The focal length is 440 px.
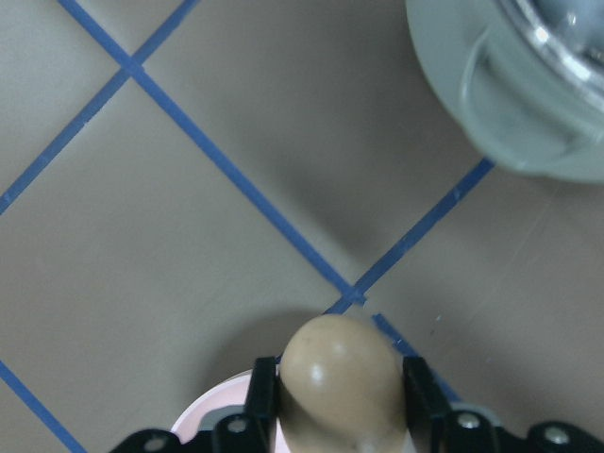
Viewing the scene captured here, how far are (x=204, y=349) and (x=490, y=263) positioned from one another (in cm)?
22.0

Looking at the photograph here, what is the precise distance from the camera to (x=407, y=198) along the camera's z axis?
31.7 cm

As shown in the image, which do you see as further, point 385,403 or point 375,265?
point 375,265

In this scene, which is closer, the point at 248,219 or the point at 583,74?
the point at 583,74

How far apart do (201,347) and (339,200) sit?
0.151 m

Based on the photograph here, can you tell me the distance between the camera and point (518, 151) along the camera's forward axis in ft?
0.755

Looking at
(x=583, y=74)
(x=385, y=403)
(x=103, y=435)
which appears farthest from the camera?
(x=103, y=435)

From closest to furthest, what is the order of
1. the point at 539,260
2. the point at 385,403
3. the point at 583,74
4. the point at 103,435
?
1. the point at 385,403
2. the point at 583,74
3. the point at 539,260
4. the point at 103,435

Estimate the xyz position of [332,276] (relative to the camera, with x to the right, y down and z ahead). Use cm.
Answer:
(2.0, 3.8, 32.2)

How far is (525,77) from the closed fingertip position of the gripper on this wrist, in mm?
159

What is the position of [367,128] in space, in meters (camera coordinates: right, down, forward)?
(0.045, -0.071, 0.318)

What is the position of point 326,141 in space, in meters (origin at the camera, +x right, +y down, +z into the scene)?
(0.015, -0.062, 0.320)

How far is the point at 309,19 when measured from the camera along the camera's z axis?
319 millimetres

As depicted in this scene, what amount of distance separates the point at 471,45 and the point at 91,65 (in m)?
0.272

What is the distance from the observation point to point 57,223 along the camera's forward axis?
33.3 centimetres

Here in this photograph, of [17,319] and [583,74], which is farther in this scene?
[17,319]

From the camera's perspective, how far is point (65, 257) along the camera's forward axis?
1.093ft

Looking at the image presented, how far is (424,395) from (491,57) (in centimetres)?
15.8

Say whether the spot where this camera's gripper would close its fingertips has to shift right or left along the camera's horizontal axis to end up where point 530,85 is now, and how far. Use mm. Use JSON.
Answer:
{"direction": "right", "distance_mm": 91}

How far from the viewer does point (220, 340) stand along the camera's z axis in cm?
32.8

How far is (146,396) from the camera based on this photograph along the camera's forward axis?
1.090 ft

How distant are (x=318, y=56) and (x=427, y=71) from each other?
9.6cm

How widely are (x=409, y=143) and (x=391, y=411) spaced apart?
0.725ft

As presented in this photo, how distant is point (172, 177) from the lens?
0.327 meters

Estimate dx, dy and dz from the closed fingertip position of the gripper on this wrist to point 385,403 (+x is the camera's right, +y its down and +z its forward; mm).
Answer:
(13, -3, -25)

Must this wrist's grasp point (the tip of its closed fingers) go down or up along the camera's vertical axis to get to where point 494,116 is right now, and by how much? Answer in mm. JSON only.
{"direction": "up", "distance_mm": 115}

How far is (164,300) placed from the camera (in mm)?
330
